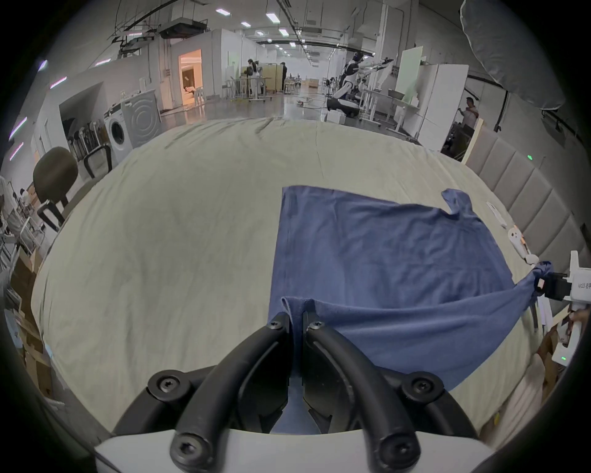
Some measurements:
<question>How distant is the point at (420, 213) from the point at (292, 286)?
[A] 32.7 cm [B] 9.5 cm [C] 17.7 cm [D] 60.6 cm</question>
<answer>A</answer>
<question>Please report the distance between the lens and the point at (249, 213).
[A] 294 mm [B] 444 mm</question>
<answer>A</answer>
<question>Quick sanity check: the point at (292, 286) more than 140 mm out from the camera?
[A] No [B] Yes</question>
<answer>B</answer>
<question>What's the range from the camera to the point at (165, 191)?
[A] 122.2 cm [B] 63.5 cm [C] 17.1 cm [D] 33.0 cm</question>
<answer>D</answer>
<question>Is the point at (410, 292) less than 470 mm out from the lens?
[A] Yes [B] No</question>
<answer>A</answer>
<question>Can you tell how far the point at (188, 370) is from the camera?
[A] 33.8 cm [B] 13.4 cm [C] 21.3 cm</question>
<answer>B</answer>
